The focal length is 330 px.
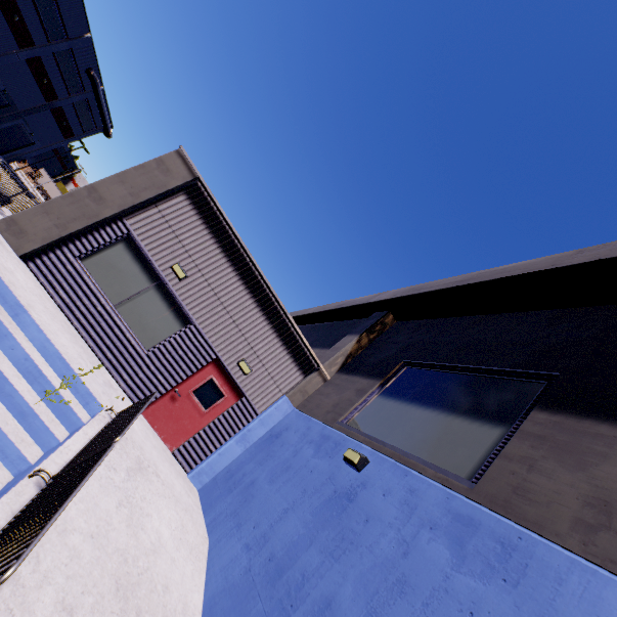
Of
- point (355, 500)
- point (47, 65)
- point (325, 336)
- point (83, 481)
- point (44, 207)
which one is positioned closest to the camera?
point (83, 481)

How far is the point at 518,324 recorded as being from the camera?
24.9 ft

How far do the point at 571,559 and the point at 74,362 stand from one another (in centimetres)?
805

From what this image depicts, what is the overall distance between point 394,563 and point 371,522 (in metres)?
0.77

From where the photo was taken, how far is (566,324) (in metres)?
6.63

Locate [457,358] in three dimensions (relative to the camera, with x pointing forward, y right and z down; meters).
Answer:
(7.73, 3.52, 1.19)

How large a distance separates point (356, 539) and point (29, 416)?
17.5 ft

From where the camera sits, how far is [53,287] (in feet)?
27.3

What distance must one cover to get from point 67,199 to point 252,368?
671cm

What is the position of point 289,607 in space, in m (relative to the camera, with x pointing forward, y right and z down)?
(4.47, -0.27, 4.15)

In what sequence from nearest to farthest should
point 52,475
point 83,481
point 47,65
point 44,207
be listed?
point 83,481 → point 52,475 → point 44,207 → point 47,65

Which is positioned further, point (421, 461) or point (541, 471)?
point (421, 461)

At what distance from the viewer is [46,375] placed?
556 centimetres

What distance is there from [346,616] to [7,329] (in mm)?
6579

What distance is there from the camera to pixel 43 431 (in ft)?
16.6

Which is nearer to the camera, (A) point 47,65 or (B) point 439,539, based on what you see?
(B) point 439,539

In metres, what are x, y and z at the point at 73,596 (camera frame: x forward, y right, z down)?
(3.50, -2.56, 3.13)

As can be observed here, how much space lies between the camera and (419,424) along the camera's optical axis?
6608mm

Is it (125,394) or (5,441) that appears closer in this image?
(5,441)

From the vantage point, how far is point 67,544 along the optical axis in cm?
380

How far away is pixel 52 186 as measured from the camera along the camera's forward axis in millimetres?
74660

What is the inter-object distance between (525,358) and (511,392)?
2.85 feet

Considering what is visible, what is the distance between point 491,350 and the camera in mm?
7267
